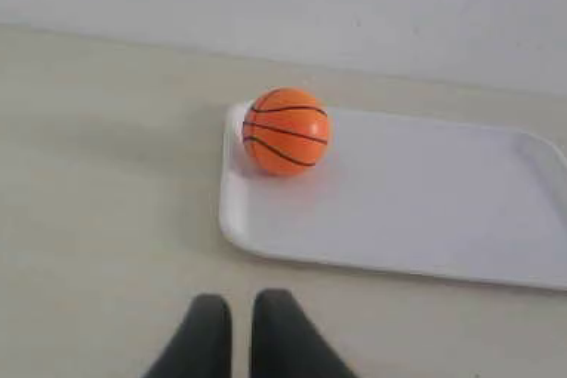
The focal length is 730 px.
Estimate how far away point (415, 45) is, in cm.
66.7
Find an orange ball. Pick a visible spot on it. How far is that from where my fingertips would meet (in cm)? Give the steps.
Where the fingertips would meet: at (251, 377), depth ~ 12.0 cm
Orange ball: at (284, 134), depth ~ 47.9 cm
Ahead = object depth - fingertip depth = 47.9 - 12.0 = 35.9 cm
Right of the fingertips ~ 2.7 cm
Down from the fingertips ~ -6.4 cm
Total distance = sqrt(ahead**2 + right**2 + down**2) = sqrt(35.9**2 + 2.7**2 + (-6.4)**2) = 36.6 cm
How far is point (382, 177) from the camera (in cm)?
52.3
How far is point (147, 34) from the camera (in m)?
0.68
